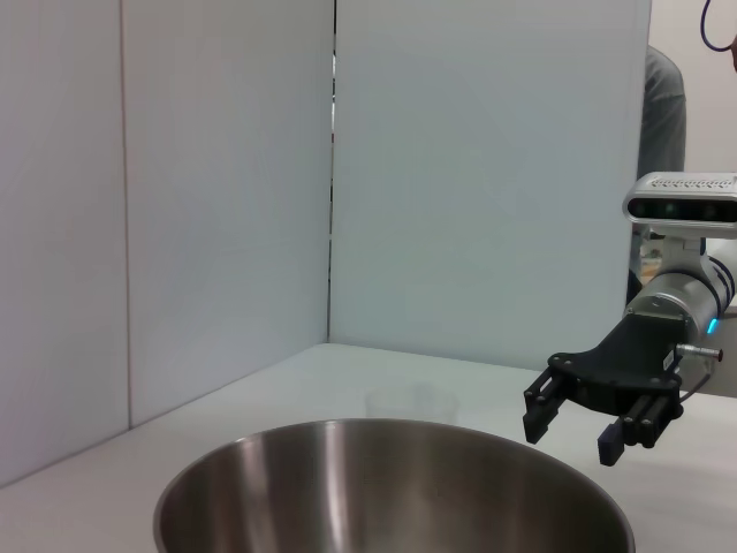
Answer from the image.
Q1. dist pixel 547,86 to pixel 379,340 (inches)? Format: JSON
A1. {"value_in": 15.6}

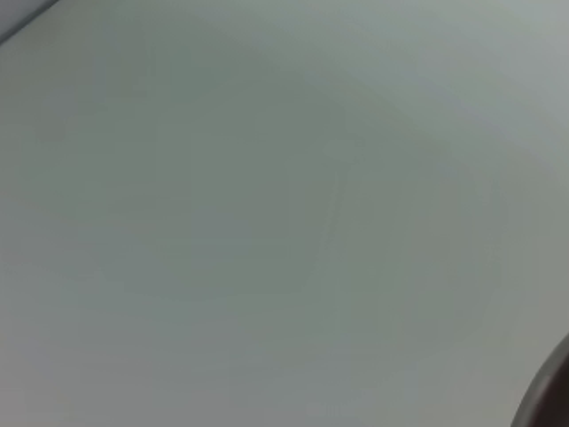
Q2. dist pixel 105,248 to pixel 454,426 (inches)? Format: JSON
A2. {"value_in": 5.4}

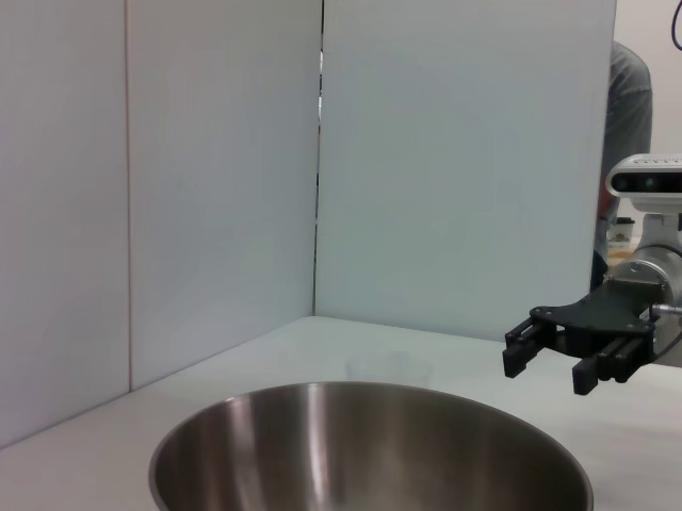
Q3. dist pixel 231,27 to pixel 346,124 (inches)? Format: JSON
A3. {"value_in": 10.1}

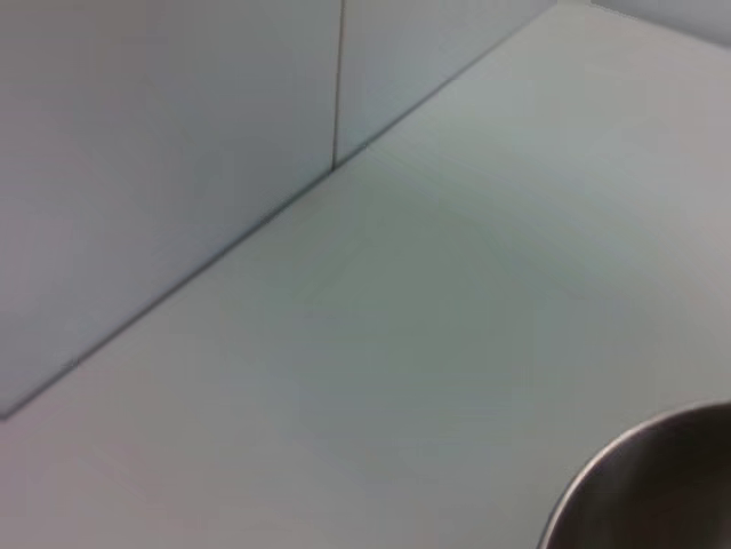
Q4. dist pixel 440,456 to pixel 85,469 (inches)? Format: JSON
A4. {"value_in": 6.2}

